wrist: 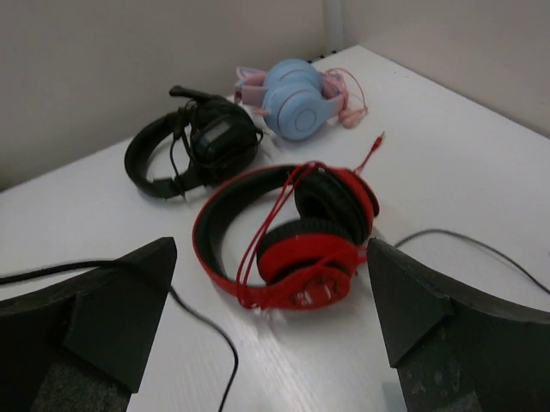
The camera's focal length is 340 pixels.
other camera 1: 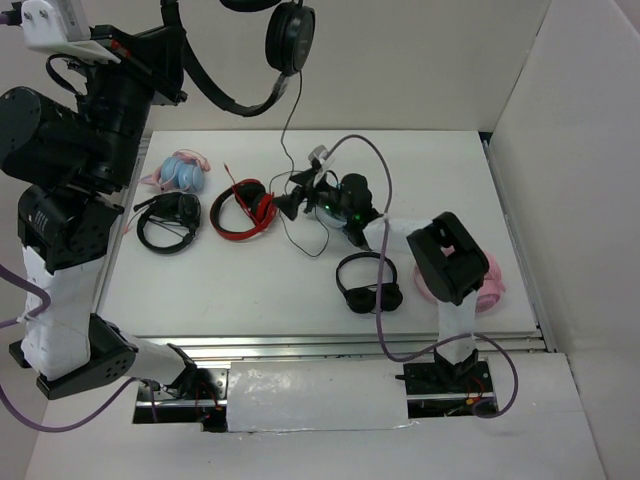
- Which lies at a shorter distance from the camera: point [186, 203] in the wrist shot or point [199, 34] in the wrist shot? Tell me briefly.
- Closer: point [186, 203] in the wrist shot
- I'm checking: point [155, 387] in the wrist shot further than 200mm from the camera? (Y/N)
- Y.
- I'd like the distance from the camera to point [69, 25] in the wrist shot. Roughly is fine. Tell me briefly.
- Close to 480mm.
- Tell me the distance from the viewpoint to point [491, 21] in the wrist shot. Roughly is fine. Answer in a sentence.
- Point [491, 21] in the wrist shot sits about 411mm away.
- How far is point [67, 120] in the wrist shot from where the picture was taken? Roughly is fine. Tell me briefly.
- Around 547mm.
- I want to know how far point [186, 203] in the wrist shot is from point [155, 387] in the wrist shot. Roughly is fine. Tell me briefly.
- Just about 215mm.
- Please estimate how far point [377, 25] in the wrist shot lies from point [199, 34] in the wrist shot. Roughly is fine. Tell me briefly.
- 311mm or so.
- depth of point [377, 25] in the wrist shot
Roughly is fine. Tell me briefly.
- Roughly 589mm from the viewpoint.
